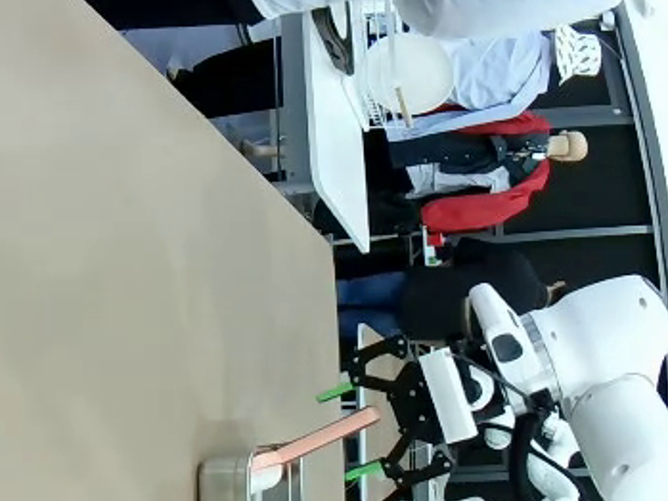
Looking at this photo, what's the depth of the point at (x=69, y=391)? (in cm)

43.0 cm.

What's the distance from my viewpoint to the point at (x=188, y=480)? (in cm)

58.9 cm.

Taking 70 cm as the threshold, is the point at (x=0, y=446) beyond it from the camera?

No.

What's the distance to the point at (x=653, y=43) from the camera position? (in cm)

467.7 cm.

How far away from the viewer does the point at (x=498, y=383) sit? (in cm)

59.2 cm.

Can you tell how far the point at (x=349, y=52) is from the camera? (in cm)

159.0 cm.

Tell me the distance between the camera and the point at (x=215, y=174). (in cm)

74.3 cm.

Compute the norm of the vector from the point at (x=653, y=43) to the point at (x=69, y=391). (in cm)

523.2 cm.

